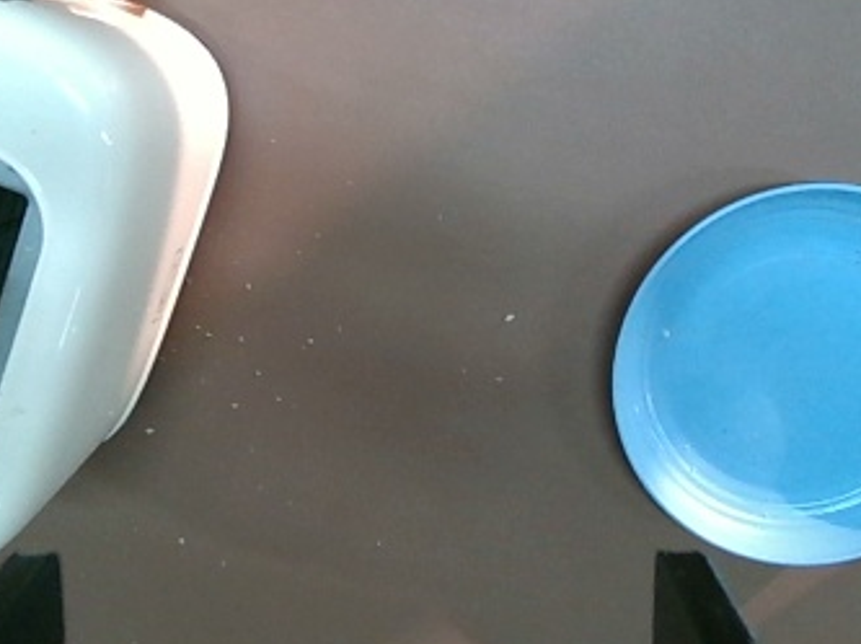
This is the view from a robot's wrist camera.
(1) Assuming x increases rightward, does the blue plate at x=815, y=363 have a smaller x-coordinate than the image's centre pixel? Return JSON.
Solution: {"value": "no"}
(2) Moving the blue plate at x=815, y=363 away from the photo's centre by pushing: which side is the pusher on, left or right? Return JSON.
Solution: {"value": "left"}
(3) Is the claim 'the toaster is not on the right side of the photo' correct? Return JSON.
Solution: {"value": "yes"}
